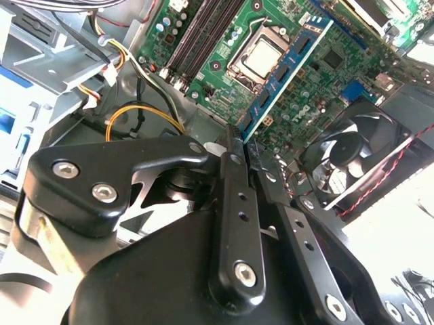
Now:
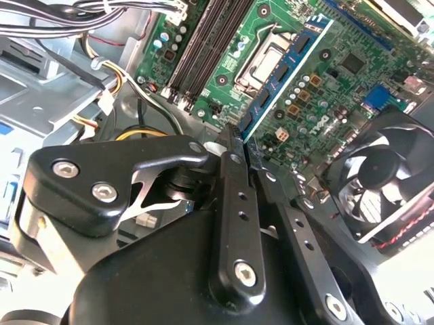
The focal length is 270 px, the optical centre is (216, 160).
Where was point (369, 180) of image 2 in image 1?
[338, 159]
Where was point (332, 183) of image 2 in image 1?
[308, 163]
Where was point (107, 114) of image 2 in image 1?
[110, 86]
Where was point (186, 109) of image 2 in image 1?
[181, 90]
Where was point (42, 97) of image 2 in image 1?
[56, 63]
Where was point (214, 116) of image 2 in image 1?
[206, 99]
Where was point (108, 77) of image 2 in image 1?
[112, 54]
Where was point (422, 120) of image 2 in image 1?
[386, 110]
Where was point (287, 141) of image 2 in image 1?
[271, 126]
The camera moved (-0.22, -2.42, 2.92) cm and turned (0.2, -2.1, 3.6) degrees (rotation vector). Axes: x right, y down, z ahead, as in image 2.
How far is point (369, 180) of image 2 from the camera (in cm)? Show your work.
In image 1: (338, 159)
Lens distortion: small
Without the rotation = (338, 159) rotated by (-0.2, 2.1, -3.6) degrees = (350, 152)
Parallax in y = 152 - 180 = -28 px
Pixels from centre = 152 - 160 = -8 px
Depth = (focal length · move down - pixels from centre · move ahead) / parallax = (270 · (-2.42) - (-8) · 2.92) / (-28) = (-653.4 - (-23.36)) / (-28) = -630.04 / (-28) = 22.5 cm
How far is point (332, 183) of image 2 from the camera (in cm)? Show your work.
In image 1: (308, 163)
Lens distortion: small
Without the rotation = (308, 163) rotated by (-0.2, 2.1, -3.6) degrees = (319, 158)
Parallax in y = 158 - 183 = -25 px
Pixels from centre = 158 - 160 = -2 px
Depth = (focal length · move down - pixels from centre · move ahead) / parallax = (270 · (-2.42) - (-2) · 2.92) / (-25) = (-653.4 - (-5.84)) / (-25) = -647.56 / (-25) = 25.9 cm
